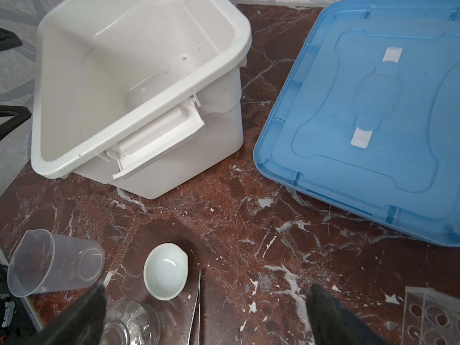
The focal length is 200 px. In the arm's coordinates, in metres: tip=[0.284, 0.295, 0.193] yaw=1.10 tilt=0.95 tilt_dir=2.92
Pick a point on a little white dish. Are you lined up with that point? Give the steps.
Little white dish: at (167, 269)
Where the gripper would land, going straight down: (250, 284)
Error right in the picture ≈ -0.109 m
Error up in the picture ≈ 0.018 m
Picture right, in the arm's axes = (cos(yaw), sin(yaw)) = (cos(1.10), sin(1.10)) = (0.454, 0.891)
Picture up, in the arm's axes = (-sin(yaw), cos(yaw)) = (-0.891, 0.454)
Move = error right × picture right + error up × picture up = -0.109 × (0.454, 0.891) + 0.018 × (-0.891, 0.454) = (-0.066, -0.089) m
Goal = tip + move = (0.284, 0.295) + (-0.066, -0.089) = (0.218, 0.206) m
Distance to move = √((-0.066)² + (-0.089)²) = 0.111 m
Lined up (within 0.02 m)? 0.111 ≥ 0.02, so no
